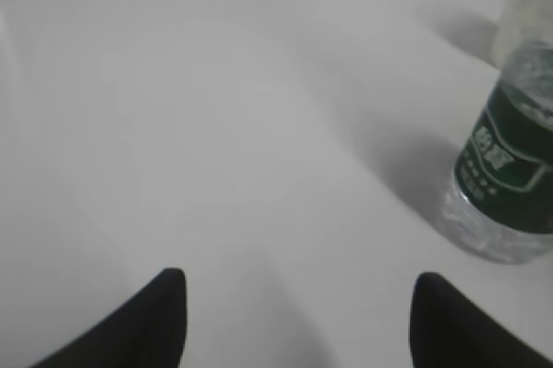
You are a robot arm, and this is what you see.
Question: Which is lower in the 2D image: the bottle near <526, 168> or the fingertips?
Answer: the fingertips

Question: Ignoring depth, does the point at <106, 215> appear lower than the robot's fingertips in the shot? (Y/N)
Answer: N

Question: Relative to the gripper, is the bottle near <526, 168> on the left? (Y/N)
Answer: N

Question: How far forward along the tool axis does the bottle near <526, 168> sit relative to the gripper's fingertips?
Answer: 6.2 centimetres

